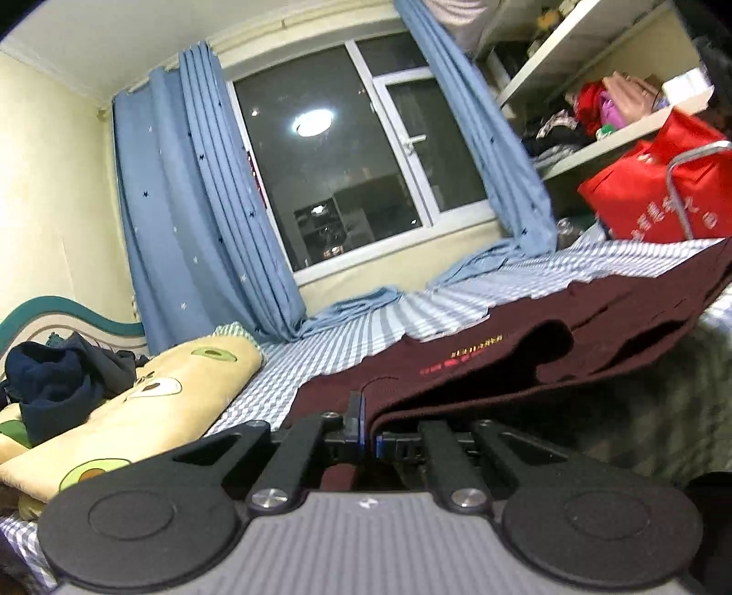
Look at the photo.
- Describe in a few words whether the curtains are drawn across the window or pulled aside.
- Pulled aside
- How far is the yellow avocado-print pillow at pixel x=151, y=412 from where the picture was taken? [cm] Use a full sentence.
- Measured from the camera, the yellow avocado-print pillow at pixel x=151, y=412 is 51.7 centimeters away.
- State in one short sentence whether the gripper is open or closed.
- The gripper is closed.
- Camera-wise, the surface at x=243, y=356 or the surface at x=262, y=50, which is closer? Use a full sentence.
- Between the surface at x=262, y=50 and the surface at x=243, y=356, the nearer to the camera turns out to be the surface at x=243, y=356.
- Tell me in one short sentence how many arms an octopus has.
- An octopus has eight arms.
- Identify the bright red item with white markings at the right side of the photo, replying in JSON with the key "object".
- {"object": "bag"}
